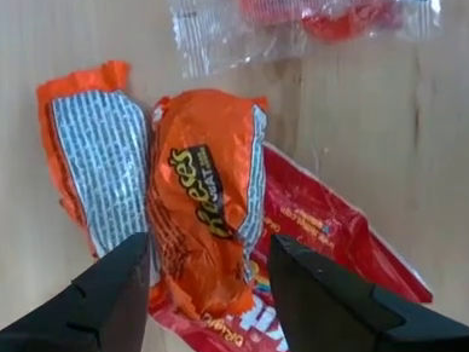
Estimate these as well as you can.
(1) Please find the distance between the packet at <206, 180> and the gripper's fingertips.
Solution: roughly 22 millimeters
